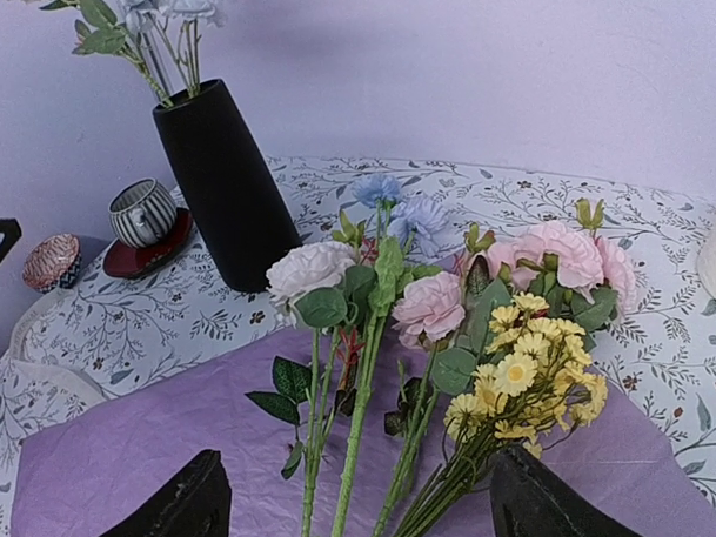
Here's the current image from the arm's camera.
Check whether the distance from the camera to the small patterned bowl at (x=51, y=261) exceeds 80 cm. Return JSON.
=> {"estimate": false}
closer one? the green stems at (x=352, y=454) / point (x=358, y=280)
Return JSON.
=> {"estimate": "green stems at (x=352, y=454)"}
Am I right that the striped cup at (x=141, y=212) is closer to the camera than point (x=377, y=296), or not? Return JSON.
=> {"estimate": false}
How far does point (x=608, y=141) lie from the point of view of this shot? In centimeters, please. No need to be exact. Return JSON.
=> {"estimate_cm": 41}
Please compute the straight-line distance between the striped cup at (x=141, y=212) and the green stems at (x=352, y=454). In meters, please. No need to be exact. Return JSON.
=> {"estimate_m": 0.42}
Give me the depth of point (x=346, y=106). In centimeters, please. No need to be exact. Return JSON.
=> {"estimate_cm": 56}
